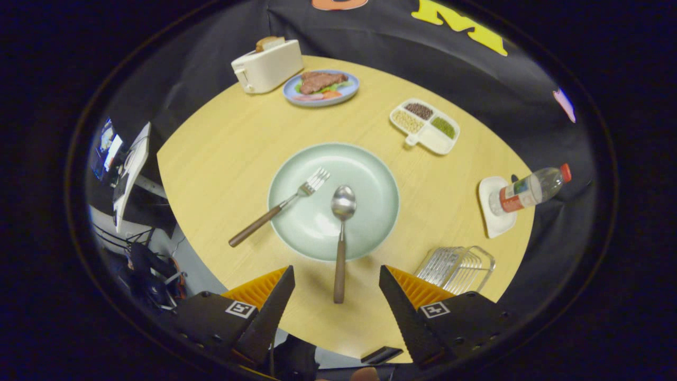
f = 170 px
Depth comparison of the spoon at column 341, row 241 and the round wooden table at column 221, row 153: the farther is the round wooden table.
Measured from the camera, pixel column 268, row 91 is 15.0 inches away.
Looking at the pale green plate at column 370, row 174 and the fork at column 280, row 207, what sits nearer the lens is the fork.
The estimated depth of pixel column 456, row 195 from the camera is 11.2 inches.
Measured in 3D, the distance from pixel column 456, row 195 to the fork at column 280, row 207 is 12.6 inches.
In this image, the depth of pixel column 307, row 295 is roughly 8.3 inches.
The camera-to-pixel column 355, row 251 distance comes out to 9.0 inches.
